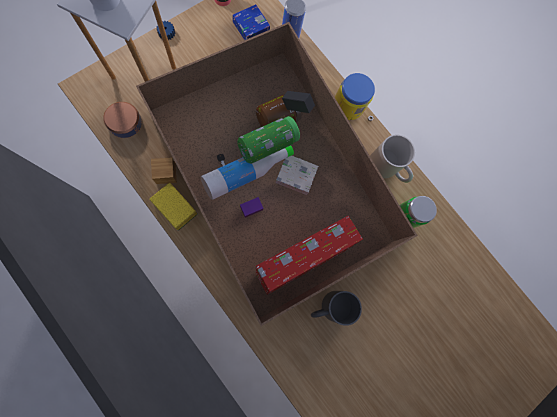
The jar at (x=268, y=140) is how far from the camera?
0.82 m
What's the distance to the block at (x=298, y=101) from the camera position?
0.85 m
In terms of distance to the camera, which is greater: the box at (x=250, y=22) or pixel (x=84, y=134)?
Pixel (x=84, y=134)
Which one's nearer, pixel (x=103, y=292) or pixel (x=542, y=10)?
Pixel (x=103, y=292)
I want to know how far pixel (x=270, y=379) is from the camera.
1.52 m
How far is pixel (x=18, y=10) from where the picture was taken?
1.74 m
